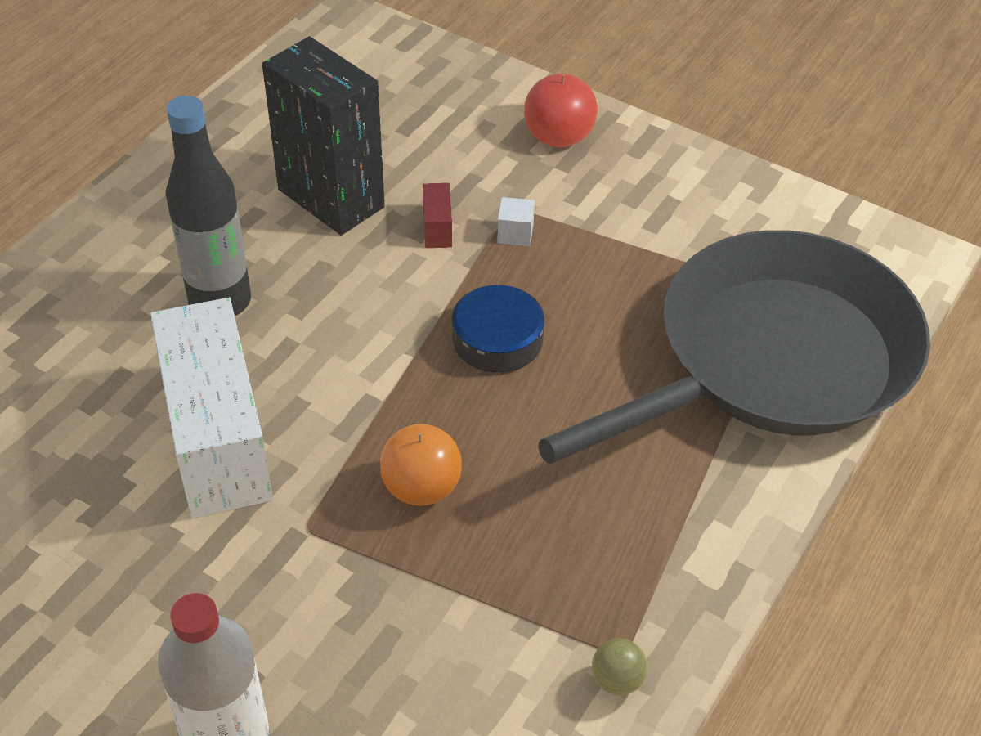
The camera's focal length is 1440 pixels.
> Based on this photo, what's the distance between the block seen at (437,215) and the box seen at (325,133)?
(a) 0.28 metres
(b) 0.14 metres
b
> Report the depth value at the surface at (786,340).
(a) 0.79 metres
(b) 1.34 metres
b
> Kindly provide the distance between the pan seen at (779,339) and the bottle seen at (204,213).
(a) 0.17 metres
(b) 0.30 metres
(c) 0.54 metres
c
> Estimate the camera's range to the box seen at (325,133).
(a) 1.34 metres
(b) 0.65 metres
a
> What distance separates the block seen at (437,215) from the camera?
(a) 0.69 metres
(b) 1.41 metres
b
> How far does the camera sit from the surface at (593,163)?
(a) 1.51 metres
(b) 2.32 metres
a
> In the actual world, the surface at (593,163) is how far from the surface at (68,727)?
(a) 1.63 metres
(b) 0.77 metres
b
